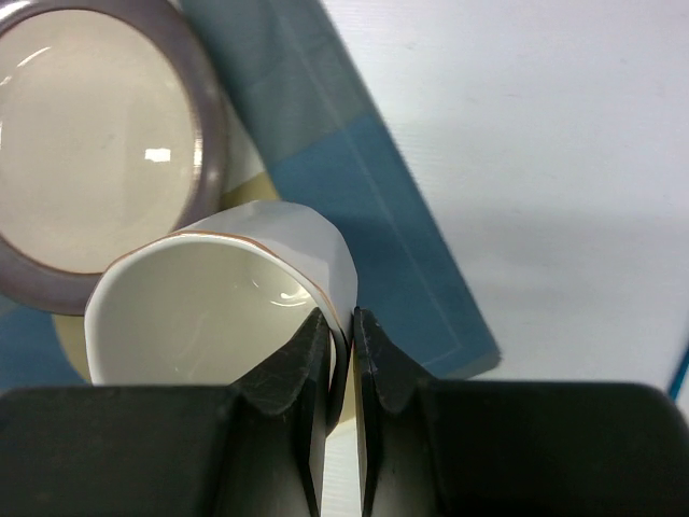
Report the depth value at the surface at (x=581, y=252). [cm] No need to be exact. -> 27
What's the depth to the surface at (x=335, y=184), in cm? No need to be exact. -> 28
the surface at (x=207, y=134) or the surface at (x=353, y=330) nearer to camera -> surface at (x=353, y=330)
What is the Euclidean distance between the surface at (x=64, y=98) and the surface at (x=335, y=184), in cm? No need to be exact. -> 19
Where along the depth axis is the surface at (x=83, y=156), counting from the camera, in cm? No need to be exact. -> 29
